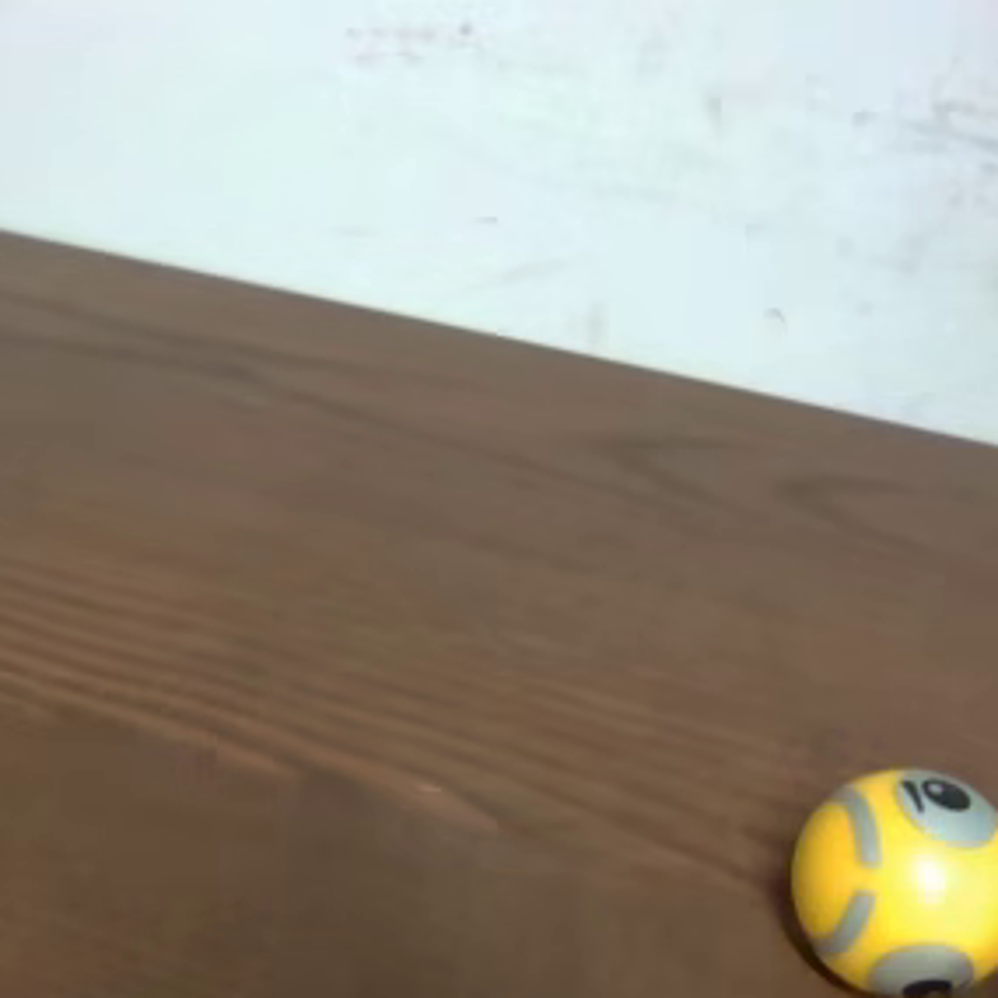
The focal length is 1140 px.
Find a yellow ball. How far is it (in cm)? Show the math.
Location: (905, 856)
Endpoints: (910, 772), (910, 996)
Apparent size = 996 - 772 = 224 px
Physical size ≈ 5.5 cm
Depth = focal length · physical size / apparent size = 1140 · 5.5 / 224 = 28.0 cm
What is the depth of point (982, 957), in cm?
27.6
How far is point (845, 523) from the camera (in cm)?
50.9
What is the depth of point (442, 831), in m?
0.328
